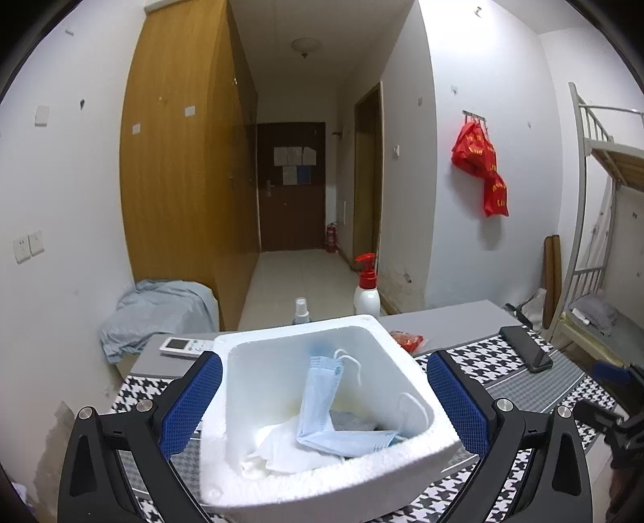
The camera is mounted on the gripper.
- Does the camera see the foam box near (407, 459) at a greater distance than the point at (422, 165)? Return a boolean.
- false
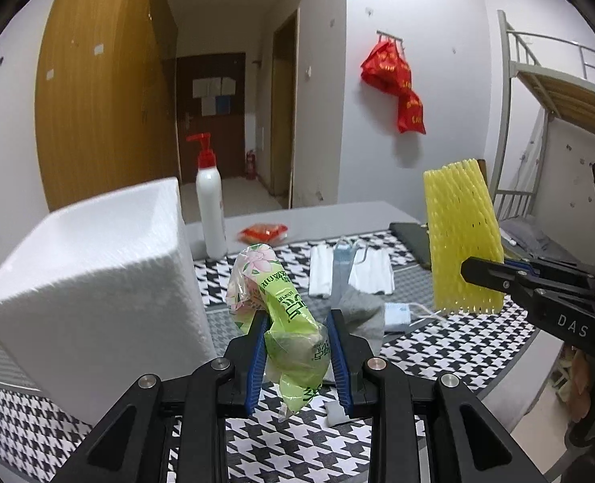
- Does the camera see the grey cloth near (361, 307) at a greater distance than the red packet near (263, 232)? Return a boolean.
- false
